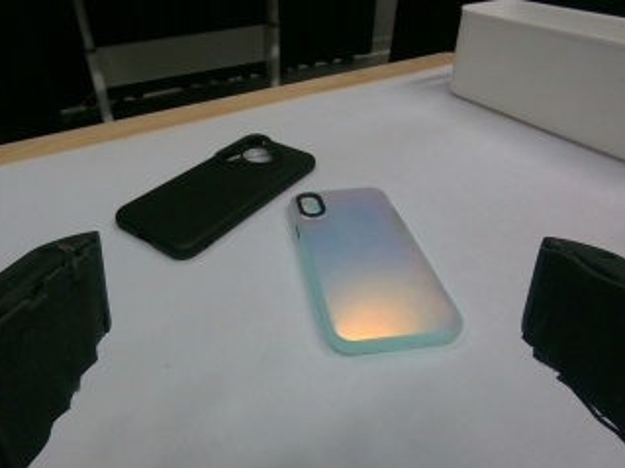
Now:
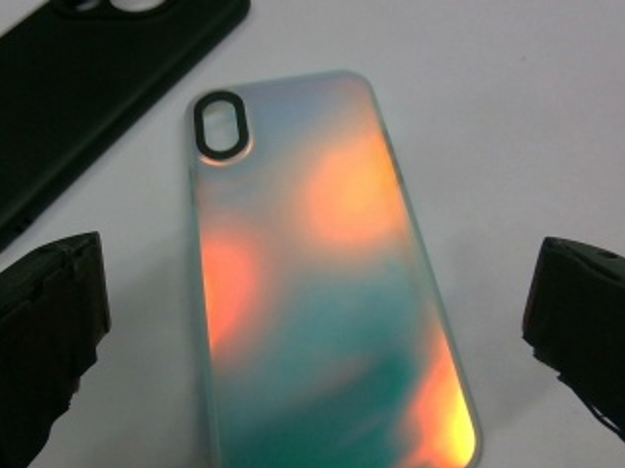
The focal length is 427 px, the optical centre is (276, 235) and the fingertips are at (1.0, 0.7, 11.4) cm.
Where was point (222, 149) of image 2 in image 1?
[313, 213]
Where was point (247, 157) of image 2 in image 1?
[325, 217]
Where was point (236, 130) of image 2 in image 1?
[318, 207]
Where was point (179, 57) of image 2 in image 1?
[284, 180]
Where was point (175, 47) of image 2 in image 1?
[281, 176]
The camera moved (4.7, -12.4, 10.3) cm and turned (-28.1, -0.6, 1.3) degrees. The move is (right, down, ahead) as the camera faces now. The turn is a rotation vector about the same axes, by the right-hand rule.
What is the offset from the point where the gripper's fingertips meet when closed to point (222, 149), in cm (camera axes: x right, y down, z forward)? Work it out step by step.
In image 1: (313, 213)
Lens distortion: small
With the camera's turn undone = (313, 213) rotated by (28.1, 0.6, -1.3) degrees = (321, -23)
Shift in y = -23 - 149 = -172 px
Pixels from centre = -23 - 235 = -258 px
Depth = (focal length * move down - pixels from centre * move ahead) / shift = (427 * (-12.4) - (-258) * 10.3) / (-172) = (-5294.8 - (-2657.4)) / (-172) = -2637.4 / (-172) = 15.3 cm
Right of the camera = (x - centre x) * depth / focal length = (222 - 276) * 15.3 / 427 = -1.9 cm
Down from the camera = (y - centre y) * depth / focal length = (149 - 235) * 15.3 / 427 = -3.1 cm
From the fingertips = (right, down, depth) - fingertips = (-1.9, -3.1, 15.3) - (1.0, 0.7, 11.4) = (-2.9, -3.8, 3.9) cm
Would closing now pinch that exact spot? no
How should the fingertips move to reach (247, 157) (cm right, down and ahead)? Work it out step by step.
In image 1: (325, 217)
Lens distortion: small
With the camera's turn undone = (325, 217) rotated by (28.1, 0.6, -1.3) degrees = (335, -18)
Shift in y = -18 - 157 = -175 px
Pixels from centre = -18 - 235 = -253 px
Depth = (focal length * move down - pixels from centre * move ahead) / shift = (427 * (-12.4) - (-253) * 10.3) / (-175) = (-5294.8 - (-2605.9)) / (-175) = -2688.9 / (-175) = 15.4 cm
Right of the camera = (x - centre x) * depth / focal length = (247 - 276) * 15.4 / 427 = -1.0 cm
Down from the camera = (y - centre y) * depth / focal length = (157 - 235) * 15.4 / 427 = -2.8 cm
From the fingertips = (right, down, depth) - fingertips = (-1.0, -2.8, 15.4) - (1.0, 0.7, 11.4) = (-2.0, -3.5, 4.0) cm
Would closing now pinch that exact spot? no
